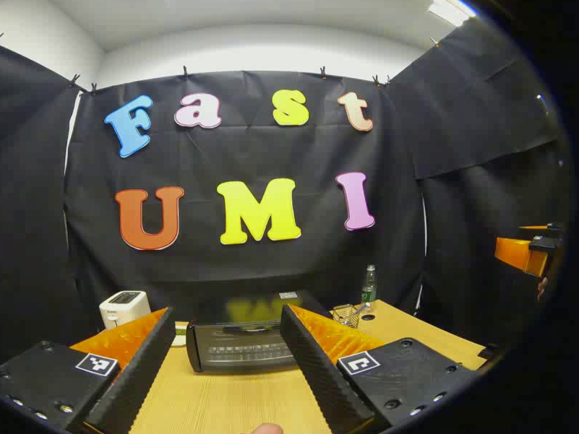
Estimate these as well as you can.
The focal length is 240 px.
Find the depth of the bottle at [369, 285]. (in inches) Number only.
31.1
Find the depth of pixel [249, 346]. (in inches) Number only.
17.3
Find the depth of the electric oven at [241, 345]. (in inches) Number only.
17.1
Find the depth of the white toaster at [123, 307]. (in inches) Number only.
19.8
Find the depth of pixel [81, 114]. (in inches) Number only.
26.9
